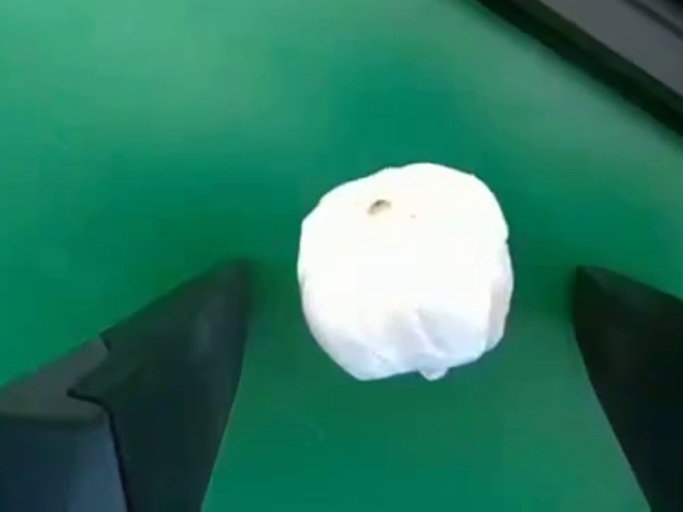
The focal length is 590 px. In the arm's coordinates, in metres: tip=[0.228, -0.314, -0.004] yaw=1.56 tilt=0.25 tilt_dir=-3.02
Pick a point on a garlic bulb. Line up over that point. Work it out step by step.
Garlic bulb: pixel (404, 260)
Where the gripper would land: (418, 287)
Offset right in the picture ≈ -0.004 m
Offset up in the picture ≈ 0.012 m
Picture right, in the arm's axes = (cos(yaw), sin(yaw)) = (cos(1.56), sin(1.56)) = (0.011, 1.000)
Picture up, in the arm's axes = (-sin(yaw), cos(yaw)) = (-1.000, 0.011)
Move = offset right × picture right + offset up × picture up = -0.004 × (0.011, 1.000) + 0.012 × (-1.000, 0.011) = (-0.012, -0.004) m
Goal = tip + move = (0.228, -0.314) + (-0.012, -0.004) = (0.216, -0.318) m
Length of the move = √((-0.012)² + (-0.004)²) = 0.013 m
Lined up before moving (within 0.02 m)? 0.013 < 0.02, so yes
